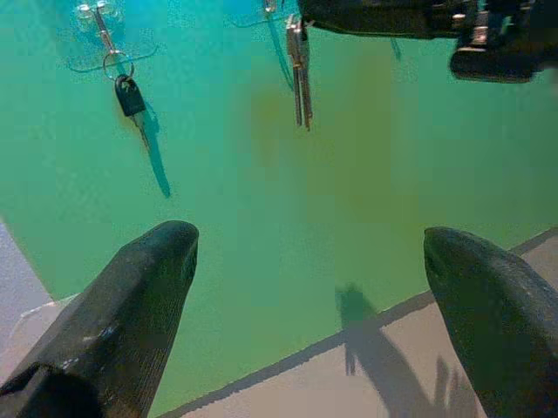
What is the distance between the camera and the surface at [86, 97]? Roughly is fine. Tell me briefly.
Roughly 21 cm from the viewpoint.
Could you check which is nearer to the camera, the keys @ [299, 70] or the surface at [520, 272]? Answer in a sentence.
It looks like the surface at [520, 272] is nearer.
What's the distance from my viewpoint to the surface at [38, 104]? Roughly is fine. Answer in a sentence.
It's about 20 cm away.
Tell me the distance between the camera and the surface at [115, 389]. Roughly is fine. Tell me briefly.
Roughly 6 cm.
distance camera the surface at [29, 38]
Roughly is fine. Tell me briefly.
About 19 cm from the camera.
Find the depth of the surface at [190, 91]. Roughly is fine. Answer in a sentence.
The surface at [190, 91] sits about 23 cm away.
How far does the camera sit from the surface at [460, 247]? Roughly is fine. Tell me briefly.
Around 8 cm.
